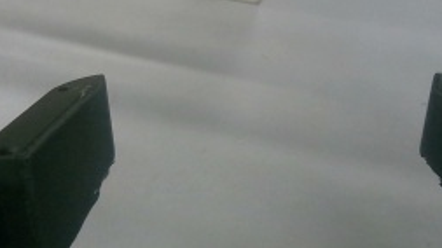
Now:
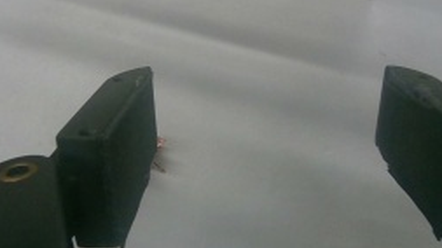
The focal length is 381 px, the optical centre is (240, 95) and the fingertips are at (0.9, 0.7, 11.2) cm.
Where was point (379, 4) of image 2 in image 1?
[265, 9]
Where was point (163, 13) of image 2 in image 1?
[55, 26]
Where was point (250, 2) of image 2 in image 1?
[142, 12]
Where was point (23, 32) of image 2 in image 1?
out of view
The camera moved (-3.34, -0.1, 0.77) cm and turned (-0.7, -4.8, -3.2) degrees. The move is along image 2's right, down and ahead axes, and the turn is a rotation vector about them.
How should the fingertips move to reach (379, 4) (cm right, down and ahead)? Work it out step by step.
Match in image 1: (265, 9)
Lens distortion: small
Without the rotation = (265, 9) rotated by (0.7, 4.8, 3.2) degrees = (302, 6)
Disparity in x = 302 - 379 = -77 px
Pixels from centre = 302 - 240 = 62 px
Depth = (focal length * move right - pixels from centre * move ahead) / disparity = (381 * (-3.34) - 62 * 0.77) / (-77) = (-1272.54 - 47.74) / (-77) = -1320.28 / (-77) = 17.1 cm
Right of the camera = (x - centre x) * depth / focal length = (379 - 240) * 17.1 / 381 = 6.2 cm
Down from the camera = (y - centre y) * depth / focal length = (4 - 95) * 17.1 / 381 = -4.1 cm
Offset = (right, down, depth) - fingertips = (6.2, -4.1, 17.1) - (0.9, 0.7, 11.2) = (5.3, -4.8, 5.9) cm
If I closed now, would that point be between the fingertips? no
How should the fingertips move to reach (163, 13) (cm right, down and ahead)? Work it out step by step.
Match in image 1: (55, 26)
Lens distortion: small
Without the rotation = (55, 26) rotated by (0.7, 4.8, 3.2) degrees = (97, 15)
Disparity in x = 97 - 163 = -66 px
Pixels from centre = 97 - 240 = -143 px
Depth = (focal length * move right - pixels from centre * move ahead) / disparity = (381 * (-3.34) - (-143) * 0.77) / (-66) = (-1272.54 - (-110.11)) / (-66) = -1162.43 / (-66) = 17.6 cm
Right of the camera = (x - centre x) * depth / focal length = (163 - 240) * 17.6 / 381 = -3.6 cm
Down from the camera = (y - centre y) * depth / focal length = (13 - 95) * 17.6 / 381 = -3.8 cm
Offset = (right, down, depth) - fingertips = (-3.6, -3.8, 17.6) - (0.9, 0.7, 11.2) = (-4.5, -4.5, 6.4) cm
If I closed now, would that point be between the fingertips? no
